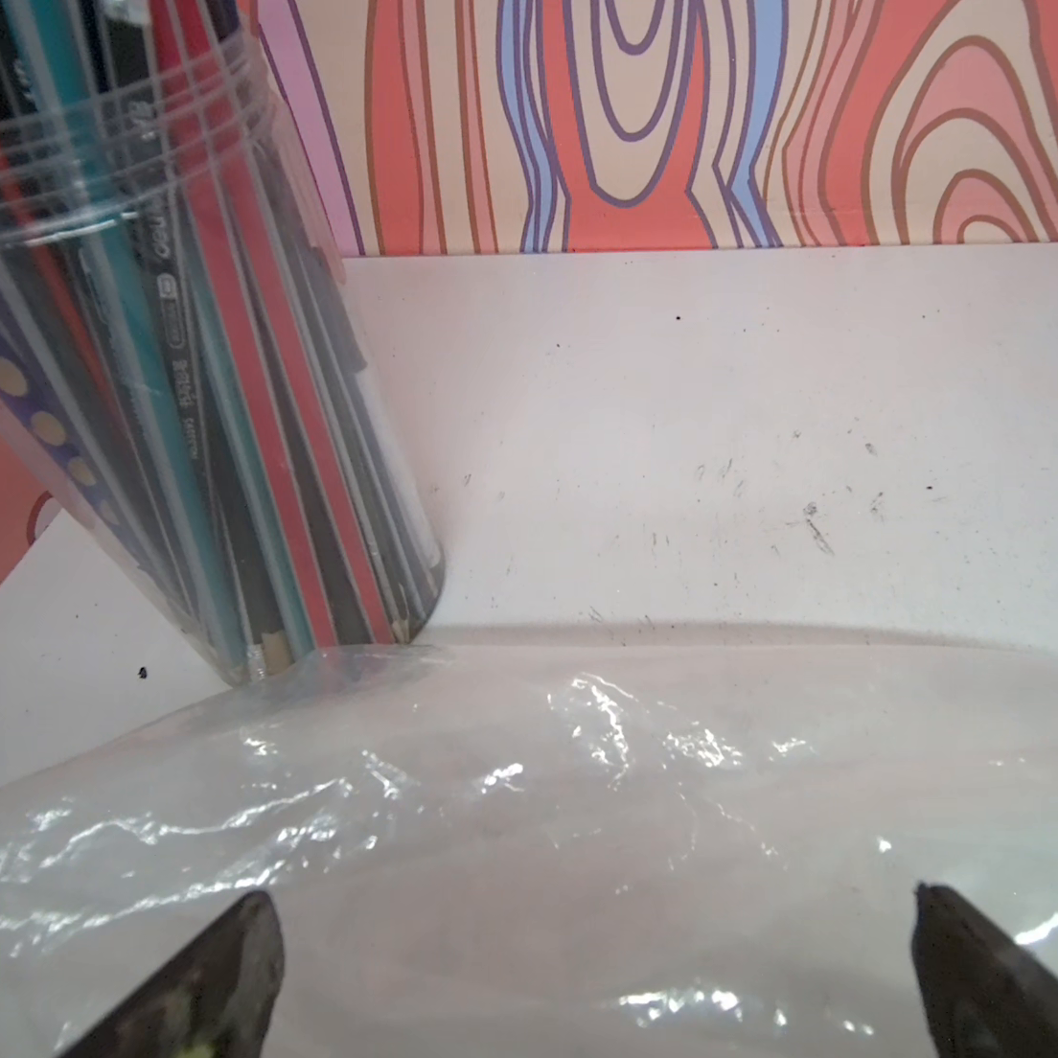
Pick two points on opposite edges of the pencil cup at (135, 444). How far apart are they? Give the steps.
Real size ≈ 13.4 cm
Endpoints: (23, 116), (207, 654)
Size in pixels = √((207 − 23)² + (654 − 116)²) = 569 px
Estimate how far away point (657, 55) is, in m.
0.345
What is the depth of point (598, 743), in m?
0.190
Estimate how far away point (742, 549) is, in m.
0.233
